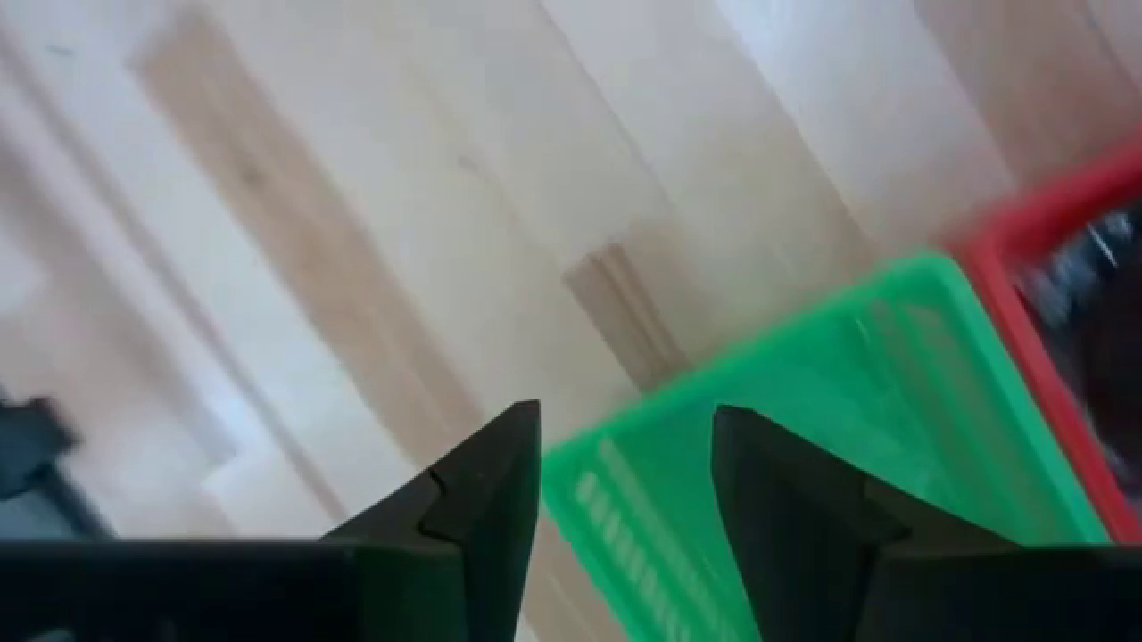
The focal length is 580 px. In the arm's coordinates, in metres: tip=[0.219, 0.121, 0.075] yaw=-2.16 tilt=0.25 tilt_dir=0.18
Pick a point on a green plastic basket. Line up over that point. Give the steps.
Green plastic basket: at (882, 375)
Spot straight below the gripper: (651, 330)
Error right in the picture: about 0.074 m
Error up in the picture: about -0.012 m
Picture right, in the arm's axes = (cos(yaw), sin(yaw)) = (cos(-2.16), sin(-2.16)) = (-0.556, -0.831)
Picture up, in the arm's axes = (-sin(yaw), cos(yaw)) = (0.831, -0.556)
Move = error right * picture right + error up * picture up = 0.074 * (-0.556, -0.831) + (-0.012) * (0.831, -0.556) = (-0.051, -0.055) m
Target = tip + move = (0.219, 0.121) + (-0.051, -0.055) = (0.168, 0.066) m
Distance to move = sqrt((-0.051)^2 + (-0.055)^2) = 0.075 m
Lined up before moving (within 0.02 m)? 0.075 >= 0.02, so no
